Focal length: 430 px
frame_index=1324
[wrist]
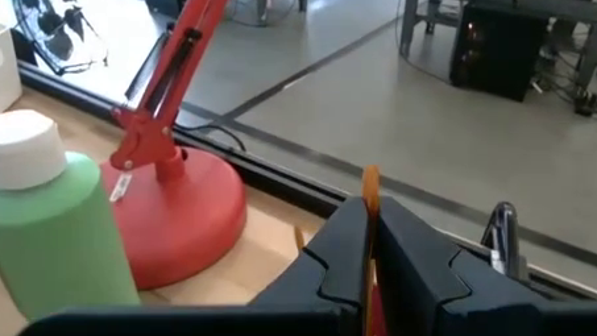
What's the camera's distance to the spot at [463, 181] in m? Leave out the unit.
1.77
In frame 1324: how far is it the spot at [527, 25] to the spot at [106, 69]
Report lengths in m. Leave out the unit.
2.40
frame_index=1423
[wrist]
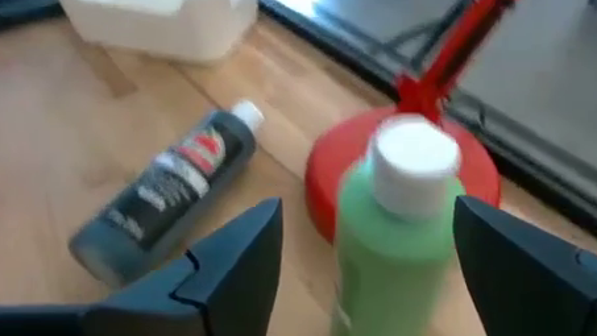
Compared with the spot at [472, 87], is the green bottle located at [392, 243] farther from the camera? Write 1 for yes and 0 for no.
0
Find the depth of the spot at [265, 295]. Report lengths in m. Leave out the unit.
0.09
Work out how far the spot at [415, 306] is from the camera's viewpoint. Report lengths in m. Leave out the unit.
0.17
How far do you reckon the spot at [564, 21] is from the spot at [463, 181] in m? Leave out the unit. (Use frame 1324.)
1.30
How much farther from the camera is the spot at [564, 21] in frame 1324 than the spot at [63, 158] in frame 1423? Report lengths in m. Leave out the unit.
1.89
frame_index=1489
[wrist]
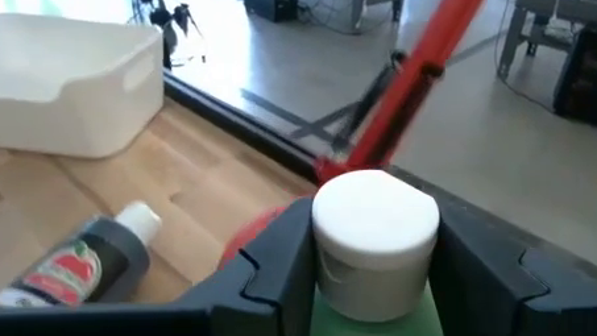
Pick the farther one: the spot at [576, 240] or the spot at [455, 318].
spot at [576, 240]
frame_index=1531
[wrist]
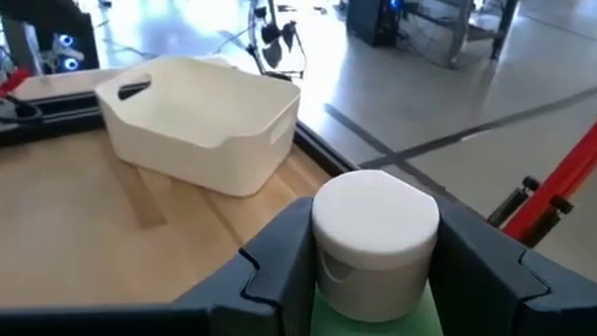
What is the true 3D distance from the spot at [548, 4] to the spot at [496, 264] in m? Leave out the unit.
5.64
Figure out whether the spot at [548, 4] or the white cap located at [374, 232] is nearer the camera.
white cap located at [374, 232]
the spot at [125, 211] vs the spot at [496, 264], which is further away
spot at [125, 211]
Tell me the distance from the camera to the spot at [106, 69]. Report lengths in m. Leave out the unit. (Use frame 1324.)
2.60
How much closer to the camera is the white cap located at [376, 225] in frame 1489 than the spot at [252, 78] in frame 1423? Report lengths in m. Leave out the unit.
0.35
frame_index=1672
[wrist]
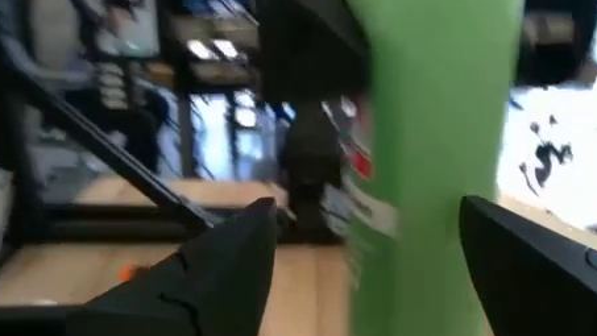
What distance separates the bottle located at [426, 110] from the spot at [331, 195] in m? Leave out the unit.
0.47
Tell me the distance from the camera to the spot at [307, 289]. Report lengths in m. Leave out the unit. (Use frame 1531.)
0.09
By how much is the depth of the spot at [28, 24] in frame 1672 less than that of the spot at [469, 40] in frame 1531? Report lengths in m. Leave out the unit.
1.46
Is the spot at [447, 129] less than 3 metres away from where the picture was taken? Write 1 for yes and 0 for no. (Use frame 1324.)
1
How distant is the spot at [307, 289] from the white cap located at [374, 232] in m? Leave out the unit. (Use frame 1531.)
0.02
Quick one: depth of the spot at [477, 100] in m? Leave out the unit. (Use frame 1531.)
2.67
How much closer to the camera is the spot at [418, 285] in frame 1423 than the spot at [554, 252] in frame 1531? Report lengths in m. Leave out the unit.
1.45
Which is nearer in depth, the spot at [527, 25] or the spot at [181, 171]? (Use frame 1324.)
spot at [181, 171]
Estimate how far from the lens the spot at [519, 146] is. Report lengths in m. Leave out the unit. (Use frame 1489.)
1.97
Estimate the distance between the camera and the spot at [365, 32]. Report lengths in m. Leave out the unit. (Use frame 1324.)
3.22
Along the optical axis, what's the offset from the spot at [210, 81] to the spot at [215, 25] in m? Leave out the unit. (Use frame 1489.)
0.81
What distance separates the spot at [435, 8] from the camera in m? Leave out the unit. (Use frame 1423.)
2.29
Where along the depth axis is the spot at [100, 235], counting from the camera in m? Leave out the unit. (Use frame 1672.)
0.60
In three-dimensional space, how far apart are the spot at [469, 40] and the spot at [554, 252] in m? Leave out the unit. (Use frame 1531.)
2.03
